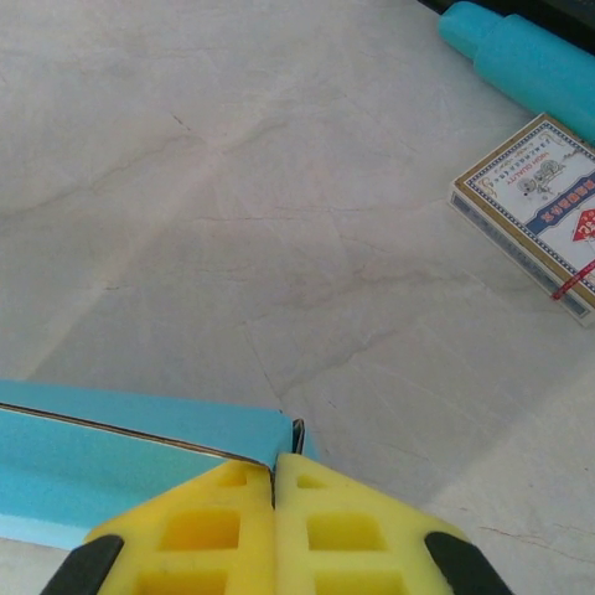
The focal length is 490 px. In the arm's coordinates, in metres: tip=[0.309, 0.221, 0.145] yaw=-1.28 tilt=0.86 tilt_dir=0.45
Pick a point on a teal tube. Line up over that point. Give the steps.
Teal tube: at (552, 77)
Going straight down, the gripper lands at: (327, 490)
Offset right in the image ≈ 0.121 m
Offset up in the image ≈ 0.181 m
Image right, in the arm's axes = (cos(yaw), sin(yaw)) = (cos(-1.28), sin(-1.28)) = (0.287, -0.958)
Image up, in the arm's axes = (-sin(yaw), cos(yaw)) = (0.958, 0.287)
Move = offset right · image right + offset up · image up = 0.121 · (0.287, -0.958) + 0.181 · (0.958, 0.287) = (0.208, -0.064) m
New position = tip + move = (0.309, 0.221) + (0.208, -0.064) = (0.517, 0.157) m
Distance to move = √(0.208² + (-0.064)²) = 0.218 m
Already lined up (within 0.02 m)? 0.218 ≥ 0.02, so no
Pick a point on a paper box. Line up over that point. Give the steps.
Paper box: at (24, 461)
Going straight down, the gripper lands at: (327, 490)
Offset right in the image ≈ -0.050 m
Offset up in the image ≈ 0.004 m
Image right, in the arm's axes = (cos(yaw), sin(yaw)) = (cos(-1.28), sin(-1.28)) = (0.287, -0.958)
Image up, in the arm's axes = (-sin(yaw), cos(yaw)) = (0.958, 0.287)
Move = offset right · image right + offset up · image up = -0.050 · (0.287, -0.958) + 0.004 · (0.958, 0.287) = (-0.011, 0.049) m
New position = tip + move = (0.309, 0.221) + (-0.011, 0.049) = (0.298, 0.270) m
Distance to move = √((-0.011)² + 0.049²) = 0.050 m
Already lined up (within 0.02 m)? 0.050 ≥ 0.02, so no
